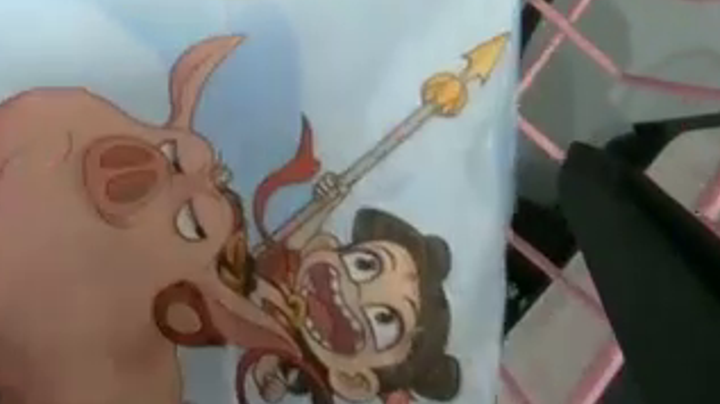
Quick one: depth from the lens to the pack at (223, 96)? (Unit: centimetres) 8.1 cm
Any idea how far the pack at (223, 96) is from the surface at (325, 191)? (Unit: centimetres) 1.6 cm
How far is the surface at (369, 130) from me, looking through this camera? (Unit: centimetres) 8.5 cm
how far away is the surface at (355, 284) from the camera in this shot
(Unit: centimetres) 8.8 cm
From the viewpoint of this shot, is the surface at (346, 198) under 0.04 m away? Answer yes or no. No
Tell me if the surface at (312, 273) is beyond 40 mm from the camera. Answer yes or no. Yes
